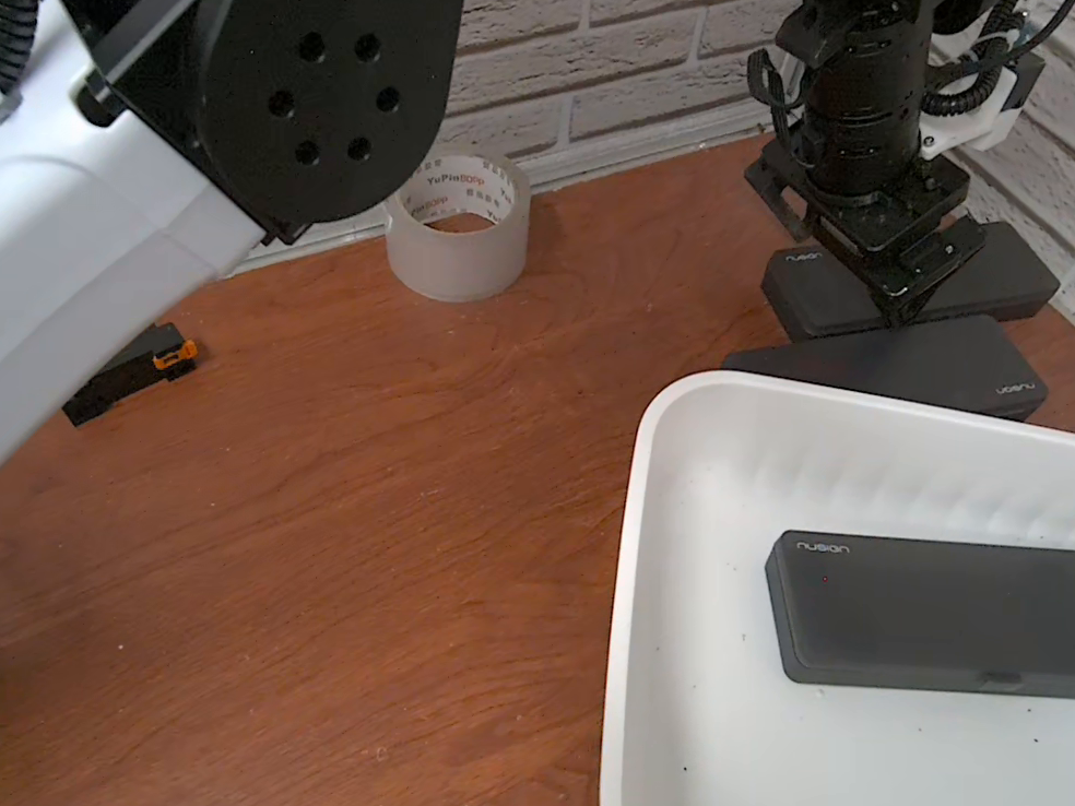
Prompt: From this photo, how wide is the tape roll? Reply in plain English.
Response: I'd say 3.5 inches.

Prompt: What's the depth to the tape roll? Reply in plain English.
Response: About 18.6 inches.

